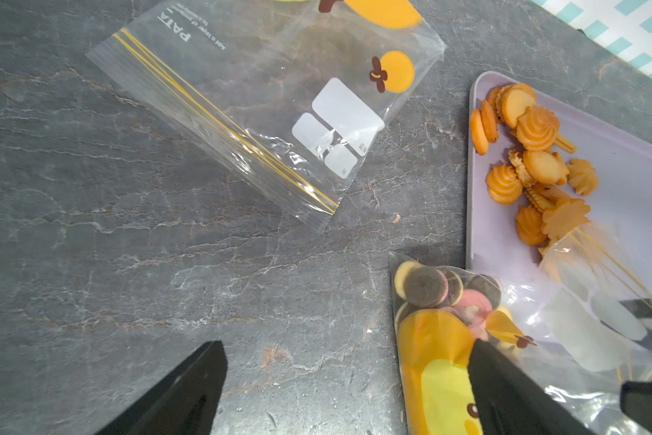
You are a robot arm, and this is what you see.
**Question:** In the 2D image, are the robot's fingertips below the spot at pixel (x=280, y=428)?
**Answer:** No.

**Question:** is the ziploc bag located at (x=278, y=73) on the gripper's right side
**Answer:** No.

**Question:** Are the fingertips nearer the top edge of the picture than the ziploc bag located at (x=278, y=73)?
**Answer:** No.

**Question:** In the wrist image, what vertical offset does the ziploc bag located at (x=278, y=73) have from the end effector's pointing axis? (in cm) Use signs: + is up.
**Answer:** +8.8

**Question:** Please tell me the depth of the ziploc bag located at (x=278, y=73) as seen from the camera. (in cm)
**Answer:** 17.5

